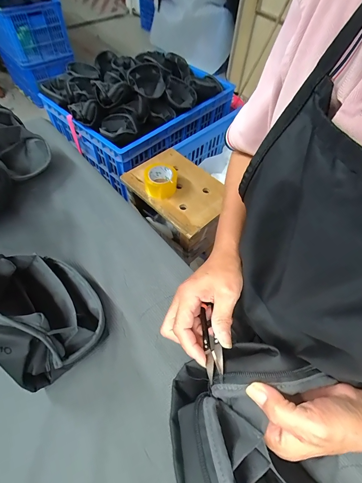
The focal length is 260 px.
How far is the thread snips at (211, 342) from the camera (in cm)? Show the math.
Opposite edges: (202, 306), (212, 384)
Real span ≈ 8.2 cm
Apparent span = sqrt((212 - 202)^2 + (384 - 306)^2) = 79 px
Depth = focal length * real span / apparent span = 260 * 8.2 / 79 = 27.0 cm
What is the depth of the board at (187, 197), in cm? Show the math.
Opposite edges: (144, 162), (211, 220)
Real span ≈ 30.0 cm
Apparent span = sqrt((211 - 144)^2 + (220 - 162)^2) = 89 px
Depth = focal length * real span / apparent span = 260 * 30.0 / 89 = 87.6 cm
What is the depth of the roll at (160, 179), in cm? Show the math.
Opposite edges: (160, 163), (160, 199)
Real span ≈ 12.0 cm
Apparent span = 199 - 163 = 36 px
Depth = focal length * real span / apparent span = 260 * 12.0 / 36 = 86.7 cm
